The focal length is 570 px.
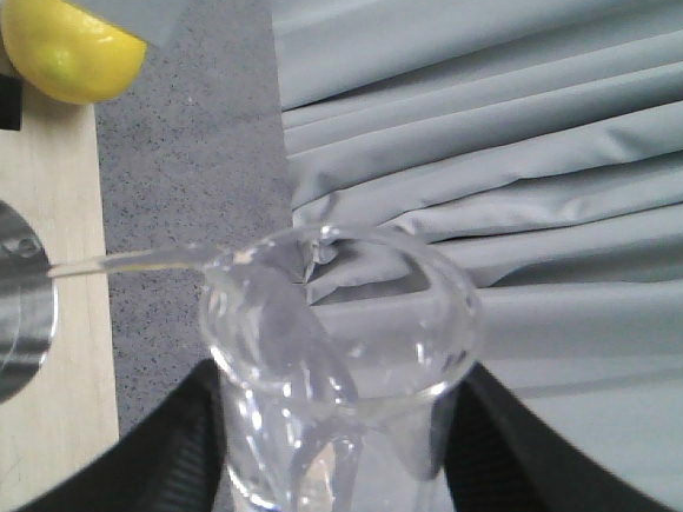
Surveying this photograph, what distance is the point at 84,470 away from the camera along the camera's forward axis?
77mm

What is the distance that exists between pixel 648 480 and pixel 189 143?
1.697ft

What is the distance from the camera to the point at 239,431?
0.10m

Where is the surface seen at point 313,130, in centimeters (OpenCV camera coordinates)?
(-3.2, -14.6, 66.4)

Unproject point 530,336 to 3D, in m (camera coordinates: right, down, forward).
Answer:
(0.192, 0.081, 0.590)

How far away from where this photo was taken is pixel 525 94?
0.58 metres

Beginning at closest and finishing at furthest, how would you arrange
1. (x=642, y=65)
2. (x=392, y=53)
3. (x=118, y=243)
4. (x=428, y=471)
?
(x=428, y=471) → (x=118, y=243) → (x=642, y=65) → (x=392, y=53)

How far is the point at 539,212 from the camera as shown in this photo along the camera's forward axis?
56.6 centimetres

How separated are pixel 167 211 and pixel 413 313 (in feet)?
1.07

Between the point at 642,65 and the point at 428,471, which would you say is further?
the point at 642,65

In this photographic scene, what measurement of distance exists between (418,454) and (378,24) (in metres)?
0.61

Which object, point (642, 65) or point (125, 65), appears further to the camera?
point (642, 65)

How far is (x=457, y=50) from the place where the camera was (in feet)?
2.05

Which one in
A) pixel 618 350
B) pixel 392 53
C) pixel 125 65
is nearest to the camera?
pixel 125 65

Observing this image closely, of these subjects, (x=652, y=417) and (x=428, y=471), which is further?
(x=652, y=417)

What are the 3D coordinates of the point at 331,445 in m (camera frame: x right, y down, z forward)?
(-0.002, 0.031, 0.094)

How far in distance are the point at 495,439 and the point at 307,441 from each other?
0.03m

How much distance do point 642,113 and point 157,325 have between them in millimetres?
473

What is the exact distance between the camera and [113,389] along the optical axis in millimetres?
334

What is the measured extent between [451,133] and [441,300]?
46.9 centimetres

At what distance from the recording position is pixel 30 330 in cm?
14.9

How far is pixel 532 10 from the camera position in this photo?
0.59 metres

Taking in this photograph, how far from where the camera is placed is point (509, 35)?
61.4 cm
